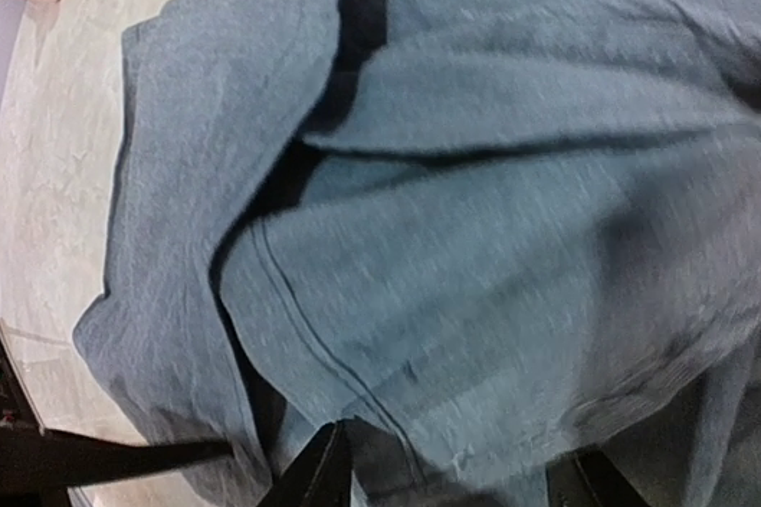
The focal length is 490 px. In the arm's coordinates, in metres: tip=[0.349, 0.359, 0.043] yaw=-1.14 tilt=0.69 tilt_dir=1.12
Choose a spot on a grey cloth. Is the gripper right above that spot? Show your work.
Grey cloth: at (499, 169)
Spot straight below the gripper: (448, 446)
Error right in the image ~ 0.014 m
Error up in the image ~ 0.056 m
Image right, in the arm's axes = (cos(yaw), sin(yaw)) = (cos(-1.14), sin(-1.14)) = (0.418, -0.909)
Image up, in the arm's axes = (-sin(yaw), cos(yaw)) = (0.909, 0.418)
Move = error right * image right + error up * image up = 0.014 * (0.418, -0.909) + 0.056 * (0.909, 0.418) = (0.057, 0.011) m
Goal = tip + move = (0.349, 0.359) + (0.057, 0.011) = (0.406, 0.370) m
Distance to move = sqrt(0.057**2 + 0.011**2) = 0.058 m
Lined up (within 0.02 m)? 0.058 >= 0.02, so no
